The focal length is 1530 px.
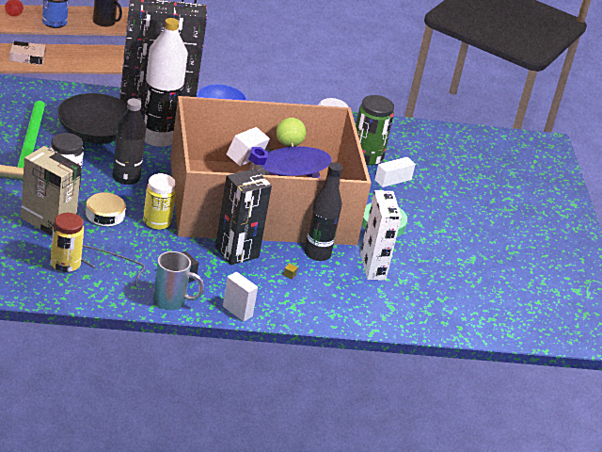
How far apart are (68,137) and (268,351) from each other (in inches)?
45.09

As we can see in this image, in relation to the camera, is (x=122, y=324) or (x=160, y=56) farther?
(x=160, y=56)

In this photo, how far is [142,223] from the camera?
3333 millimetres

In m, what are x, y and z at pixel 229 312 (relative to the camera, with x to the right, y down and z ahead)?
(-0.148, 0.177, 3.139)

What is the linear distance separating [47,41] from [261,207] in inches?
94.66

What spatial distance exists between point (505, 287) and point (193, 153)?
0.786m

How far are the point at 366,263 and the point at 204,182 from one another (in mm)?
394

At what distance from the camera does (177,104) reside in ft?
11.359

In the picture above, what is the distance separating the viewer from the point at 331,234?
10.794 ft

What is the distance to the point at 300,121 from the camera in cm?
344.8

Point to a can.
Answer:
(105, 209)

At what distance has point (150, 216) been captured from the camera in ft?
10.826

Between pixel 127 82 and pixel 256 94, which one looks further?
pixel 256 94

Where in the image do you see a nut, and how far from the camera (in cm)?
[258, 155], 336.8 cm

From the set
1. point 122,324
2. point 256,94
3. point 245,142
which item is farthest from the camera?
point 256,94

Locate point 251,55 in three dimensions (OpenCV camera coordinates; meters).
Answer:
(-0.179, -0.619, 5.538)

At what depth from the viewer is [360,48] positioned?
5703 mm

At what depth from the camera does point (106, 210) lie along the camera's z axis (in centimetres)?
329.2

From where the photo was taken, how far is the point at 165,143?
140.98 inches
